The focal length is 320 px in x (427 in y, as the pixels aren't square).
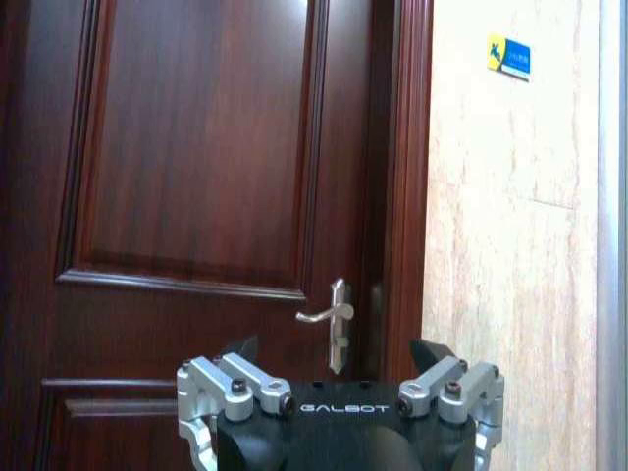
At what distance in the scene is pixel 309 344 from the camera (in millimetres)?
632

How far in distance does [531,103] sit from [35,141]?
3.196ft

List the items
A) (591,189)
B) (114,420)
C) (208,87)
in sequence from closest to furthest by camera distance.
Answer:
(114,420), (208,87), (591,189)

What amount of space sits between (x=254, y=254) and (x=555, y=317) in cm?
66.1

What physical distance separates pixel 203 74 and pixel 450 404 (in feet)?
2.059

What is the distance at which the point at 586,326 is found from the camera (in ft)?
2.386

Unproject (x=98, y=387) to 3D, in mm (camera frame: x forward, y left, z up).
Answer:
(527, 369, -186)

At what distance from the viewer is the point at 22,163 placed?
1.708ft

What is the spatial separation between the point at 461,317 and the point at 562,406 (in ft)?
0.974

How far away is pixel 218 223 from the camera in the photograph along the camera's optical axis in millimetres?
605

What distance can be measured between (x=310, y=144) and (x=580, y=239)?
643 mm

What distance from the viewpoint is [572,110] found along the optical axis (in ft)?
2.479

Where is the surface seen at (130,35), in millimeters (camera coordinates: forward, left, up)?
(579, 346, 277)

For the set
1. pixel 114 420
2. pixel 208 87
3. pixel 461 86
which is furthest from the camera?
pixel 461 86

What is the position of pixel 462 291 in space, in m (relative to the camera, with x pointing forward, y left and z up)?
(0.642, -0.286, -0.081)

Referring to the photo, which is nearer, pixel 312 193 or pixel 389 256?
pixel 389 256

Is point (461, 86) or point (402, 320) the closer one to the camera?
point (402, 320)

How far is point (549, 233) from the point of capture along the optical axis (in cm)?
71.3

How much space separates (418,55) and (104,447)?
0.772 m

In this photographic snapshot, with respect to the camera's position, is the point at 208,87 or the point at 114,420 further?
the point at 208,87

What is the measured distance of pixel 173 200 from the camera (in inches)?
23.04

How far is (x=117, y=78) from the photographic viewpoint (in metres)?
0.569

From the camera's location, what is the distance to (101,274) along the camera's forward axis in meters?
0.542
